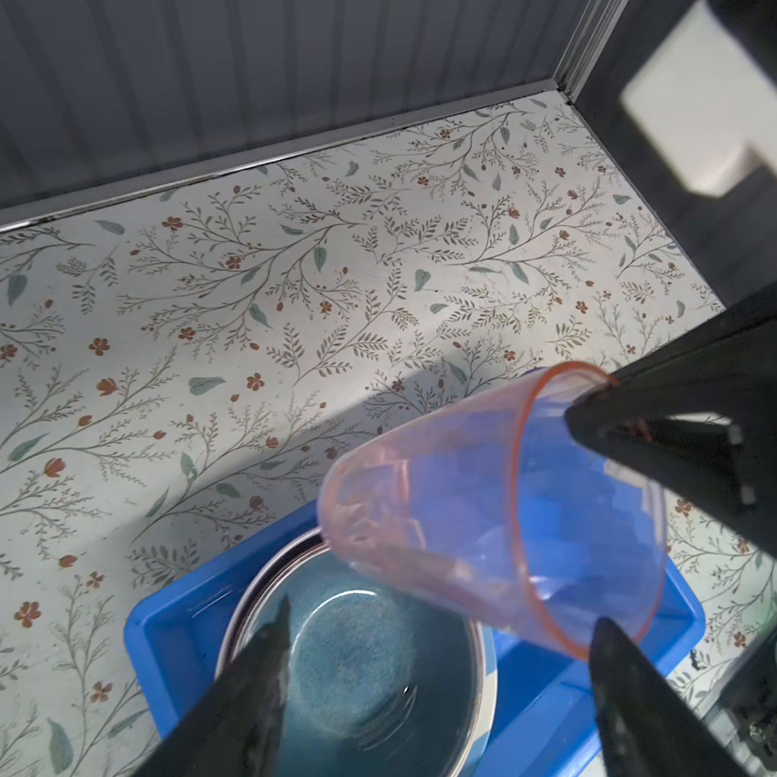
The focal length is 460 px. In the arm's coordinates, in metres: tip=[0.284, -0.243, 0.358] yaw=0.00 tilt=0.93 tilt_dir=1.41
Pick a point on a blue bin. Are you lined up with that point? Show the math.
Blue bin: pixel (540, 748)
Spot straight below the gripper: (350, 630)
Error right in the picture: about 0.146 m
Error up in the picture: about -0.075 m
Picture right, in the arm's axes = (cos(yaw), sin(yaw)) = (cos(0.00), sin(0.00)) = (1.000, 0.000)
Picture up, in the arm's axes = (-sin(yaw), cos(yaw)) = (0.000, 1.000)
Move = error right * picture right + error up * picture up = 0.146 * (1.000, 0.000) + (-0.075) * (0.000, 1.000) = (0.146, -0.075) m
Target = tip + move = (0.284, -0.243) + (0.146, -0.075) = (0.430, -0.318) m
Length of the move = sqrt(0.146^2 + (-0.075)^2) = 0.164 m
Lined up (within 0.02 m)? 0.164 >= 0.02, so no
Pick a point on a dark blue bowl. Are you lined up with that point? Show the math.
Dark blue bowl: pixel (390, 705)
Spot straight below the gripper: (350, 630)
Error right in the picture: about 0.029 m
Error up in the picture: about -0.041 m
Picture right, in the arm's axes = (cos(yaw), sin(yaw)) = (cos(0.00), sin(0.00)) = (1.000, 0.000)
Picture up, in the arm's axes = (-sin(yaw), cos(yaw)) = (0.000, 1.000)
Move = error right * picture right + error up * picture up = 0.029 * (1.000, 0.000) + (-0.041) * (0.000, 1.000) = (0.029, -0.041) m
Target = tip + move = (0.284, -0.243) + (0.029, -0.041) = (0.313, -0.284) m
Length of the move = sqrt(0.029^2 + (-0.041)^2) = 0.050 m
Lined up (within 0.02 m)? 0.050 >= 0.02, so no
